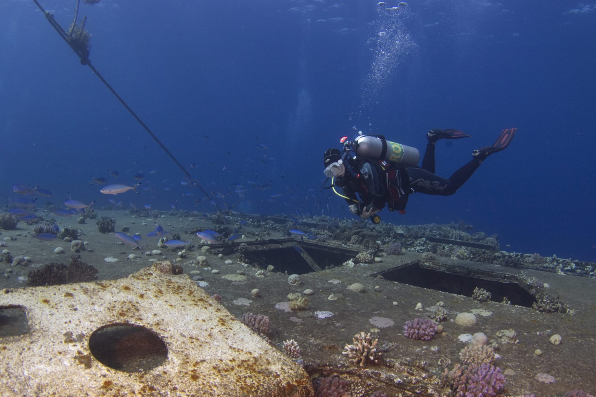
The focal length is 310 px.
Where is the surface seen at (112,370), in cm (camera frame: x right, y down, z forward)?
(-122, 112, 206)

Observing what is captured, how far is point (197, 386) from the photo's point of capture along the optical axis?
205 cm

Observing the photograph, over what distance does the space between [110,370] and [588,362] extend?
5.16 metres

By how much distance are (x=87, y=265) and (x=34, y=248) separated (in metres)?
3.78

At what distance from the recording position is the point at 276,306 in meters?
5.25

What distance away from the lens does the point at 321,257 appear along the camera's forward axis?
34.1 feet

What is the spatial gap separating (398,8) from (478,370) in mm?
48308

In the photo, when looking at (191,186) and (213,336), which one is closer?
(213,336)

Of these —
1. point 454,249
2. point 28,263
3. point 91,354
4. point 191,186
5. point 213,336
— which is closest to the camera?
point 91,354

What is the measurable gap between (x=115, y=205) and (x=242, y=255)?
31.8 meters

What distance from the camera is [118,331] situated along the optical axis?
283 centimetres

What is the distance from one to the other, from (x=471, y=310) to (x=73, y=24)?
46.7 feet

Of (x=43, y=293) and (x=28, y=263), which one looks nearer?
(x=43, y=293)

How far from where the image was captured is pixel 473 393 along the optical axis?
10.0 feet

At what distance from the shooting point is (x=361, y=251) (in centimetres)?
963

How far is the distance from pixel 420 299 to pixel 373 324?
1741mm

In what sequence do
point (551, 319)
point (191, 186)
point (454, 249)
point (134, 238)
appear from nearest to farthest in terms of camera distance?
point (551, 319) → point (134, 238) → point (454, 249) → point (191, 186)

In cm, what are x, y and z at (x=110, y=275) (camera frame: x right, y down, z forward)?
(-408, 168, 681)

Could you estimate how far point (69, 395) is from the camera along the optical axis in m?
1.81

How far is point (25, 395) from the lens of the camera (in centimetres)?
174

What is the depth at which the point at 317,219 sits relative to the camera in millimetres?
21175

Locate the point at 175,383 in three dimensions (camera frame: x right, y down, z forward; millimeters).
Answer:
(-795, 1200, 2045)

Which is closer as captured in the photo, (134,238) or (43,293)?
(43,293)
